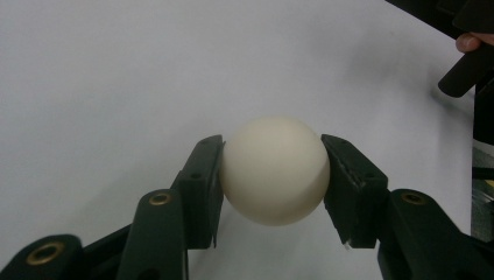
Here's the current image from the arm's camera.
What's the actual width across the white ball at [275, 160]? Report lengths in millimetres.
34 millimetres
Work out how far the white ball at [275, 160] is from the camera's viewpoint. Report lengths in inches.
2.8 inches
